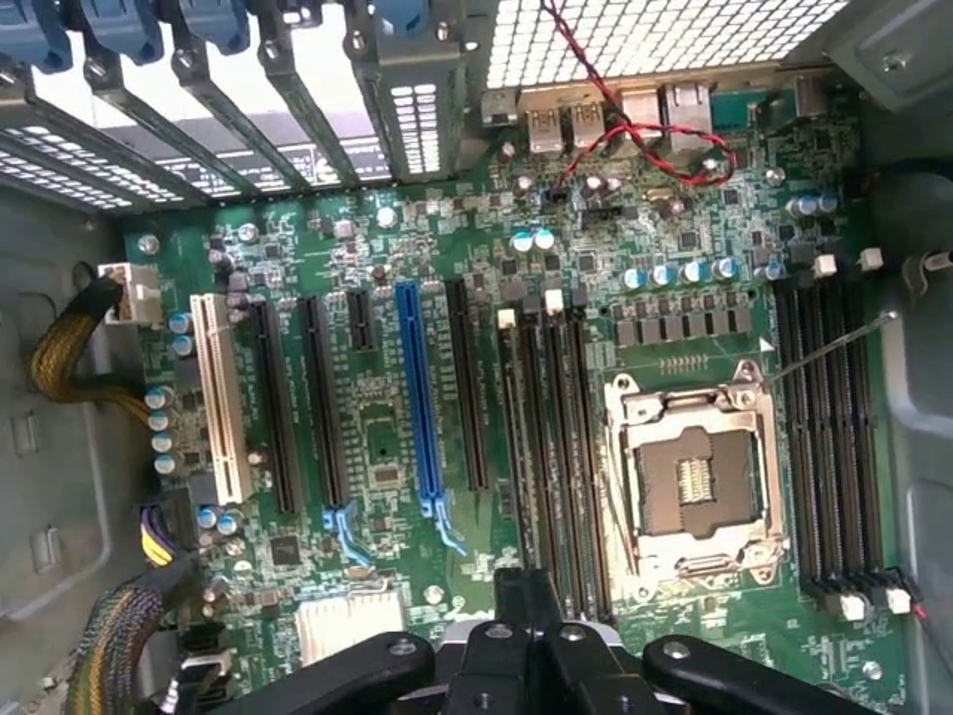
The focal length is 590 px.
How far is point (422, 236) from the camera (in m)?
0.25
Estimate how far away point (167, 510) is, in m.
0.23
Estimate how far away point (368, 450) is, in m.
0.26
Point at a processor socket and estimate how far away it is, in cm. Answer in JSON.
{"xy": [693, 453], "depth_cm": 25.9}
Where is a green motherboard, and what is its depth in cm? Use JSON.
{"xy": [517, 246], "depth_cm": 24.5}
